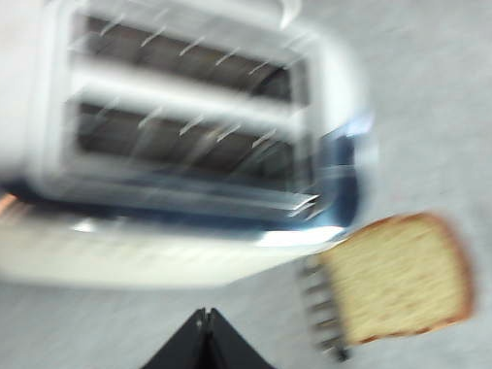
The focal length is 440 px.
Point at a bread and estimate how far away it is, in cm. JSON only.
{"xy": [398, 277], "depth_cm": 40.9}
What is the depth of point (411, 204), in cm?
57.2
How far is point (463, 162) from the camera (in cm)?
63.1
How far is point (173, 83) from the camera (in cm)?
26.4
